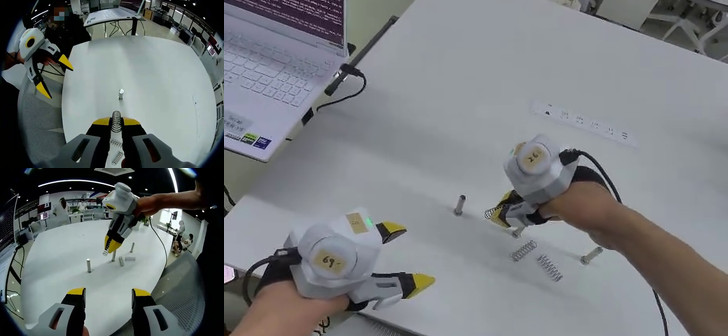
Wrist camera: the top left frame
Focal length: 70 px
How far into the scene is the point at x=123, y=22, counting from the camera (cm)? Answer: 221.5 centimeters
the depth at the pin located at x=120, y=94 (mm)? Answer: 173 millimeters
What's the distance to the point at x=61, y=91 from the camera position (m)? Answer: 0.247 meters
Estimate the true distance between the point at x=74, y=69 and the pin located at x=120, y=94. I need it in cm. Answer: 22.8 centimeters
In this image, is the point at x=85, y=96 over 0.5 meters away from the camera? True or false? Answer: false
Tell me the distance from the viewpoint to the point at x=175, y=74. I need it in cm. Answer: 25.7 centimeters
